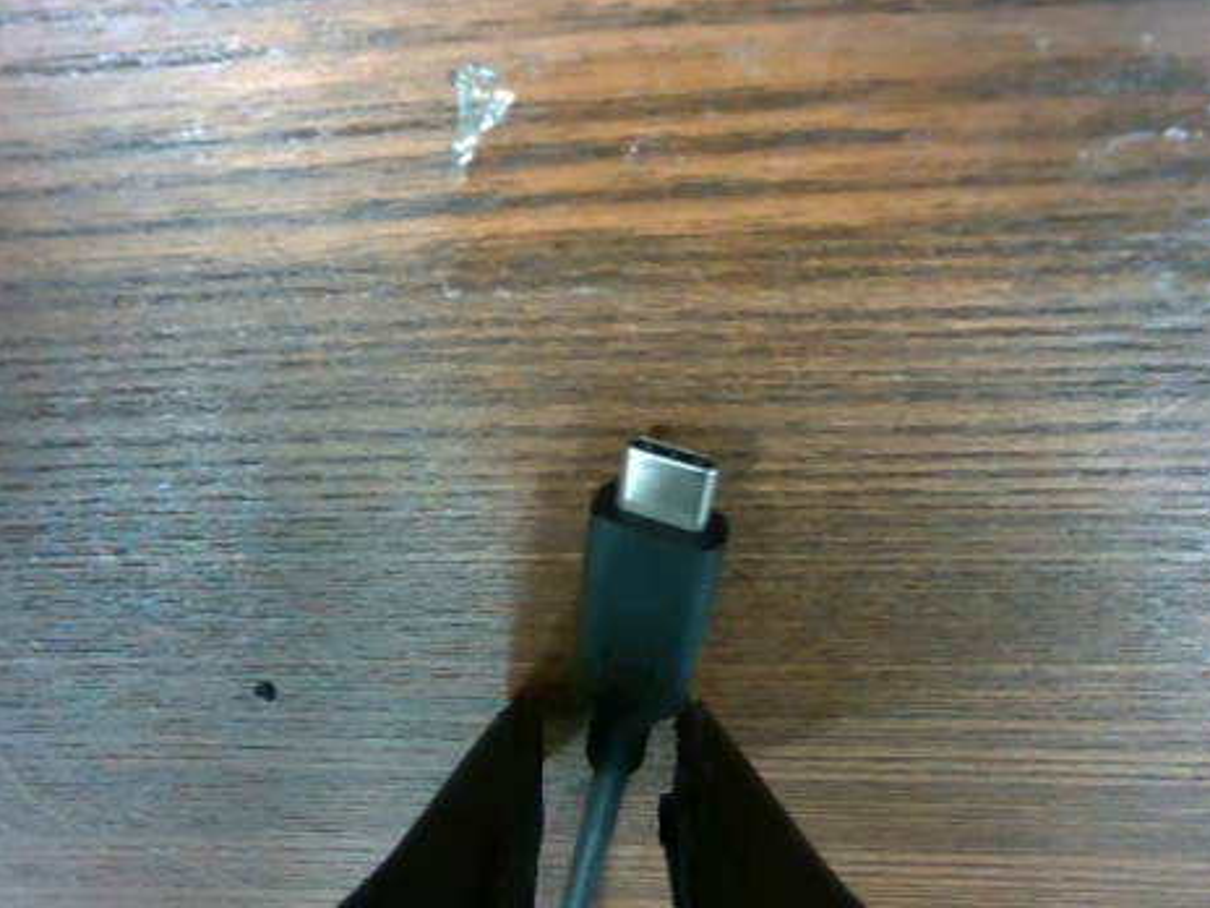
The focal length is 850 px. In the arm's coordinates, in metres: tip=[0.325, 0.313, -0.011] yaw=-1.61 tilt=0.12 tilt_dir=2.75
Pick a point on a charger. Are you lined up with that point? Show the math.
Charger: at (653, 583)
Where the gripper would land: (608, 747)
Error right in the picture ≈ 0.004 m
Error up in the picture ≈ 0.025 m
Picture right, in the arm's axes = (cos(yaw), sin(yaw)) = (cos(-1.61), sin(-1.61)) = (-0.039, -0.999)
Picture up, in the arm's axes = (-sin(yaw), cos(yaw)) = (0.999, -0.039)
Move = error right * picture right + error up * picture up = 0.004 * (-0.039, -0.999) + 0.025 * (0.999, -0.039) = (0.025, -0.005) m
Goal = tip + move = (0.325, 0.313) + (0.025, -0.005) = (0.350, 0.308) m
Distance to move = sqrt(0.025^2 + (-0.005)^2) = 0.025 m
Lined up (within 0.02 m)? 0.025 >= 0.02, so no
